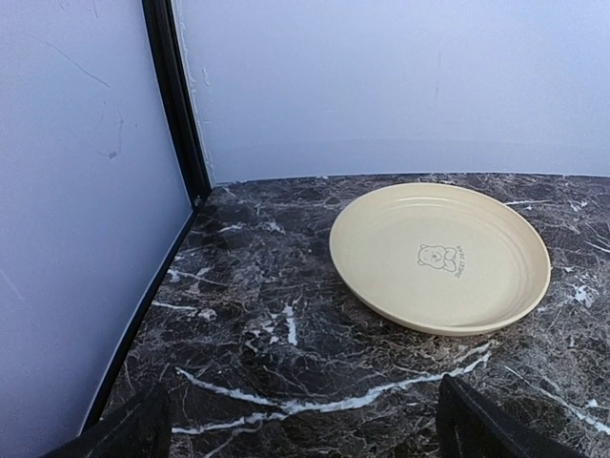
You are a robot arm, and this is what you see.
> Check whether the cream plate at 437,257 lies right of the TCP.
yes
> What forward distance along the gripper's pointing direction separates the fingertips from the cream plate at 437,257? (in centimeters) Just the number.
18
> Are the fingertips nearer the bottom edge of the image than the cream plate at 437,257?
yes
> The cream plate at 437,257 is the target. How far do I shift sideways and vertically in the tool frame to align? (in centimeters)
right 12; down 5
